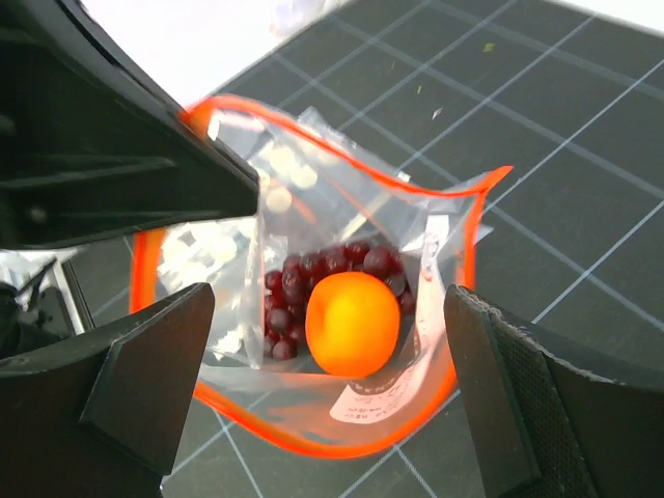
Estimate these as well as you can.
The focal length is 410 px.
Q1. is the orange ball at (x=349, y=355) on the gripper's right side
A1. yes

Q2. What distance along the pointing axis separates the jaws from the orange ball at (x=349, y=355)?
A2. 3.9cm ahead.

